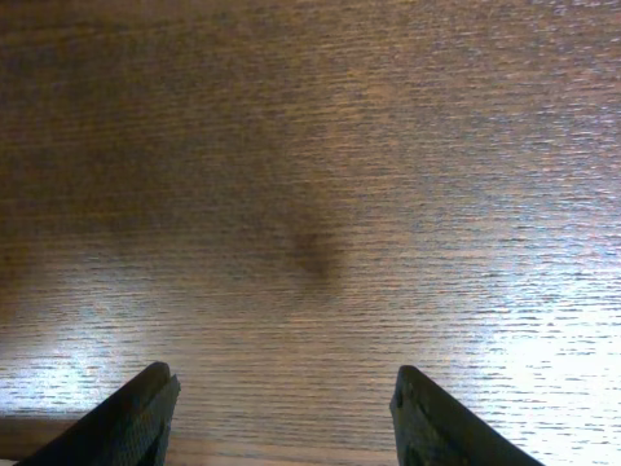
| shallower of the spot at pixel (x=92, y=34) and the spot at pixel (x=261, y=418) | The spot at pixel (x=92, y=34) |
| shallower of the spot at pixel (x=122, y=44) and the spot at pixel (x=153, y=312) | The spot at pixel (x=122, y=44) |
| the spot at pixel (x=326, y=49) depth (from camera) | 0.10 m |
